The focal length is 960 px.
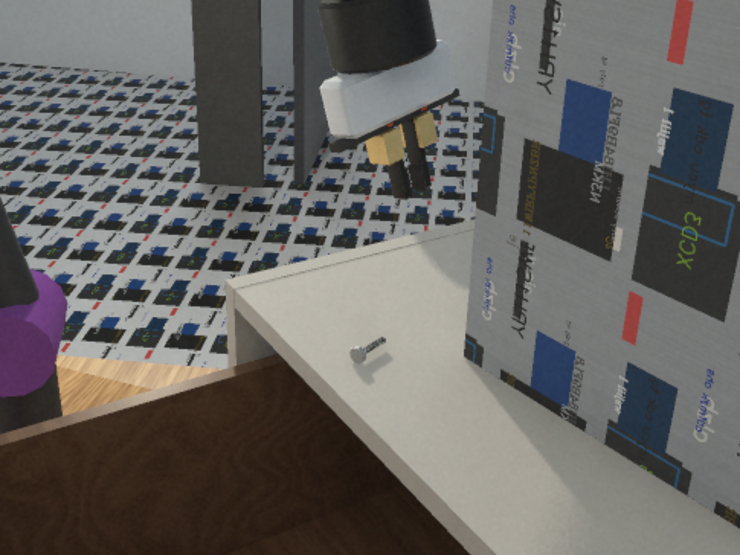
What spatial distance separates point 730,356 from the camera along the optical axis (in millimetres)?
312

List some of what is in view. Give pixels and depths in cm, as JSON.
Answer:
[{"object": "box", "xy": [720, 170], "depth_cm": 29.4}]

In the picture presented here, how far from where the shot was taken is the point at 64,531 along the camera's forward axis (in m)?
0.455

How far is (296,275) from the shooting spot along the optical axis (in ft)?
1.582

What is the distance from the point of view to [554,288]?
1.195 ft

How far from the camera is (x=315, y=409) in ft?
1.666

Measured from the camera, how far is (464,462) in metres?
0.356

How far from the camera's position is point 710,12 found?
11.10 inches

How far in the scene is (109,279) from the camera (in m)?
2.454
